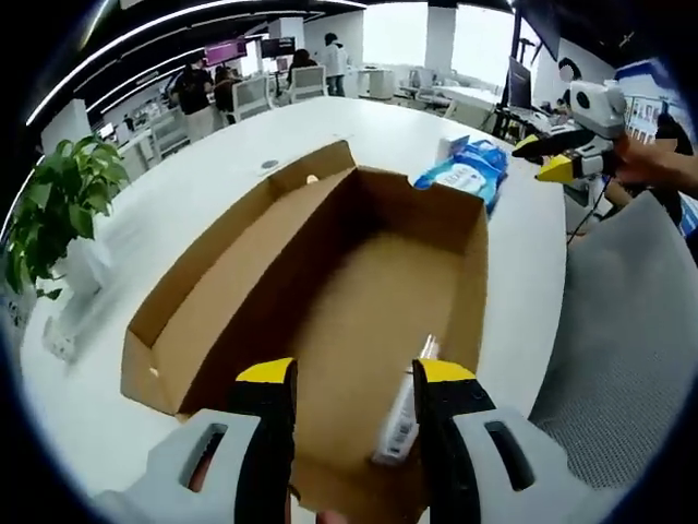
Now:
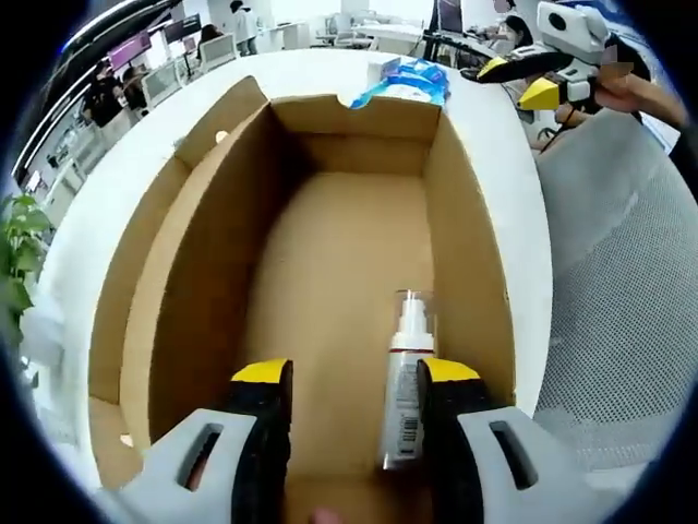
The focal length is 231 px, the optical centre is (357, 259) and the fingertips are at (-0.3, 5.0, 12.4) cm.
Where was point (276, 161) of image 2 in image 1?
[351, 213]
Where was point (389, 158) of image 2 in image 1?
[438, 234]
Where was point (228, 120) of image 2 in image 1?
[320, 170]
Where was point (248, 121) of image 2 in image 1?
[337, 179]
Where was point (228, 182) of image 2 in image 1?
[314, 224]
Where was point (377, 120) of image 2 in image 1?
[434, 202]
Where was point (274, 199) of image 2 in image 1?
[342, 243]
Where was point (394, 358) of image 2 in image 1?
[407, 378]
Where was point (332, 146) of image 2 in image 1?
[397, 211]
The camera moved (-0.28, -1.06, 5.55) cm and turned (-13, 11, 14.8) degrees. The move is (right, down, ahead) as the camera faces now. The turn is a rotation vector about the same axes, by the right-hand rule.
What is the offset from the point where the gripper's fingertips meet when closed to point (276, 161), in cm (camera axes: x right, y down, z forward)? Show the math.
In image 1: (351, 213)
Lens distortion: too large to triangulate
Depth ≈ 19.3 cm
Right of the camera ≈ -7.6 cm
Down from the camera ≈ -9.3 cm
From the fingertips = (right, down, depth) - fingertips = (-7.6, -9.3, 19.3) - (-0.3, 5.0, 12.4) = (-7.3, -14.3, 6.9) cm
Would the fingertips close on that exact spot? no
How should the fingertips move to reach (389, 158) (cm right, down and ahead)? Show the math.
In image 1: (438, 234)
Lens distortion: too large to triangulate
Depth ≈ 20.9 cm
Right of the camera ≈ 3.2 cm
Down from the camera ≈ -9.9 cm
From the fingertips = (right, down, depth) - fingertips = (3.2, -9.9, 20.9) - (-0.3, 5.0, 12.4) = (3.5, -14.9, 8.5) cm
Would the fingertips close on that exact spot? no
